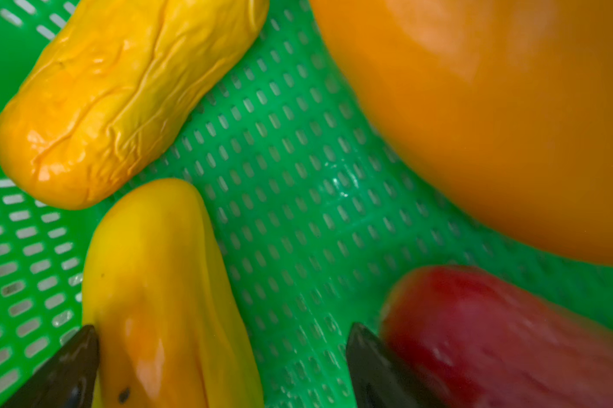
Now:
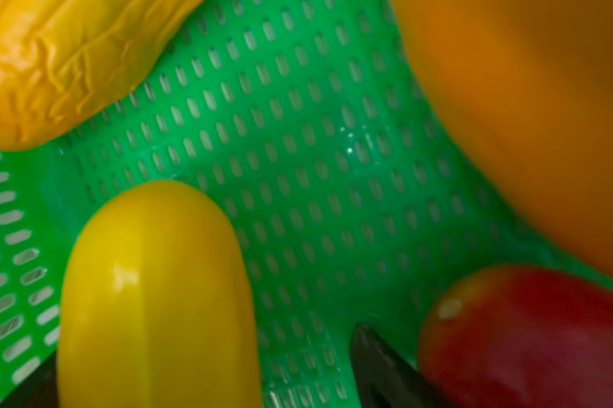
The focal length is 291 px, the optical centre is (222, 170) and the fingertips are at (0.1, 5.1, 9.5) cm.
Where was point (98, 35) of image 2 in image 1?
[148, 119]
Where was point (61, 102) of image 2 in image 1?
[119, 168]
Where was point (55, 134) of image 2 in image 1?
[110, 192]
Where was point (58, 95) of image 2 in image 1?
[119, 163]
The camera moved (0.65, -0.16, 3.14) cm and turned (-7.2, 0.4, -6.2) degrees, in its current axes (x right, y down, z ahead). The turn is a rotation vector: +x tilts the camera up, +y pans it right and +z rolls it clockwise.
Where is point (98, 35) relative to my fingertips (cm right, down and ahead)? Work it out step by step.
In image 1: (148, 119)
Lens distortion: small
With the camera's turn undone = (148, 119) rotated by (7.2, -0.4, 6.2) degrees = (152, 72)
Parallax in x = 152 − 98 = 54 px
Pixels from centre = 152 − 222 = -70 px
Depth = (focal length × move right − pixels from centre × move ahead) ÷ parallax = (291 × 0.65 − (-70) × 3.14) ÷ 54 = (189.15 − (-219.8)) ÷ 54 = 408.95 ÷ 54 = 7.6 cm
Right of the camera ≈ -3.2 cm
Down from the camera ≈ -3.3 cm
Offset = (right, down, depth) − fingertips = (-3.2, -3.3, 7.6) − (0.1, 5.1, 9.5) = (-3.3, -8.4, -1.9) cm
Between the fingers? no
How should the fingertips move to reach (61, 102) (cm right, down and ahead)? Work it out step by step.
In image 1: (119, 168)
Lens distortion: small
With the camera's turn undone = (119, 168) rotated by (7.2, -0.4, 6.2) degrees = (118, 120)
Parallax in x = 118 − 61 = 57 px
Pixels from centre = 118 − 222 = -104 px
Depth = (focal length × move right − pixels from centre × move ahead) ÷ parallax = (291 × 0.65 − (-104) × 3.14) ÷ 57 = (189.15 − (-326.56)) ÷ 57 = 515.71 ÷ 57 = 9.0 cm
Right of the camera = (x − centre x) × depth ÷ focal length = (61 − 222) × 9.0 ÷ 291 = -5.0 cm
Down from the camera = (y − centre y) × depth ÷ focal length = (102 − 170) × 9.0 ÷ 291 = -2.1 cm
Offset = (right, down, depth) − fingertips = (-5.0, -2.1, 9.0) − (0.1, 5.1, 9.5) = (-5.1, -7.2, -0.5) cm
Between the fingers? no
